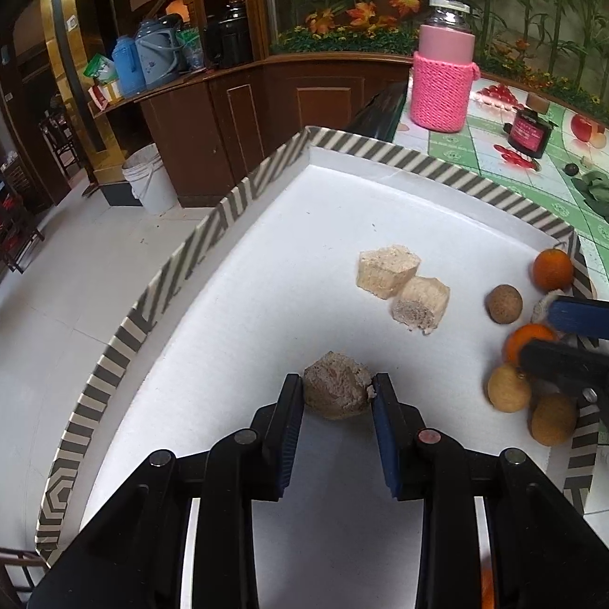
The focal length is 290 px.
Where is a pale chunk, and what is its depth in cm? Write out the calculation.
Location: (336, 383)
Opposite edges: (306, 368), (368, 406)
Apparent span = √((368 − 306)² + (406 − 368)²) = 73 px
True span ≈ 3.0 cm
Distance = focal length × true span ÷ apparent span = 290 × 3.0 ÷ 73 = 11.9 cm
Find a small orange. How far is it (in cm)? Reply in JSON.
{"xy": [552, 267], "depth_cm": 14.9}
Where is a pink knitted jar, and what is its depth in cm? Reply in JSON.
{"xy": [442, 85], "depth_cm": 24.7}
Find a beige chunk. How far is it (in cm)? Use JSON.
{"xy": [385, 269], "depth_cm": 14.2}
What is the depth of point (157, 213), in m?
1.403
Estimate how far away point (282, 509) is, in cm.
10.1
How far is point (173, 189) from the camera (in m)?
1.358
